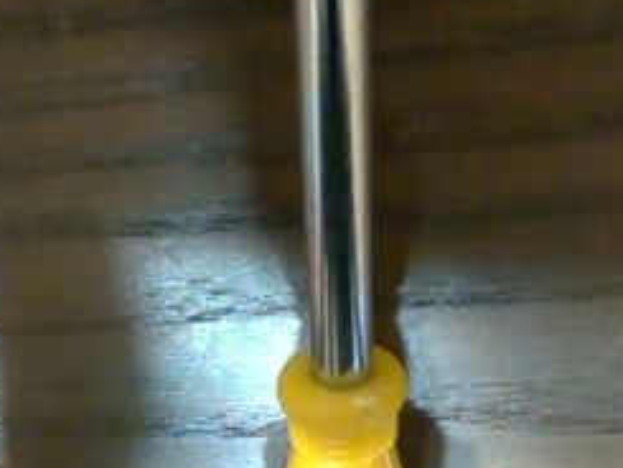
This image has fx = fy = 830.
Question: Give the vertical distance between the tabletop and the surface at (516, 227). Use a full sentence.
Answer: Measured up from the tabletop, the surface at (516, 227) is at 0.0 cm.

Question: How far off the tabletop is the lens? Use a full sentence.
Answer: The camera is 6.0 cm above the tabletop.

